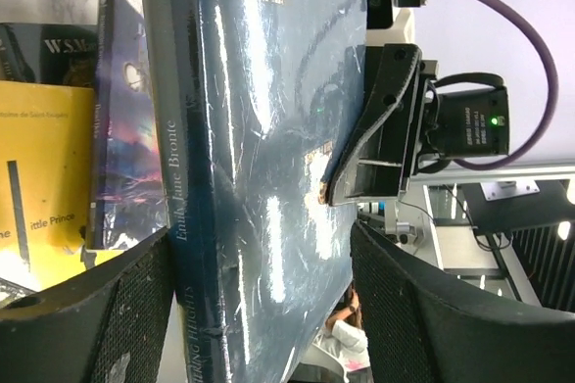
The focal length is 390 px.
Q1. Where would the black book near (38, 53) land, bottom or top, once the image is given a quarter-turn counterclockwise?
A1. Bottom.

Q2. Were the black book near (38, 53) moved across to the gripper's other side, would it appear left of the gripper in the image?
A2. No.

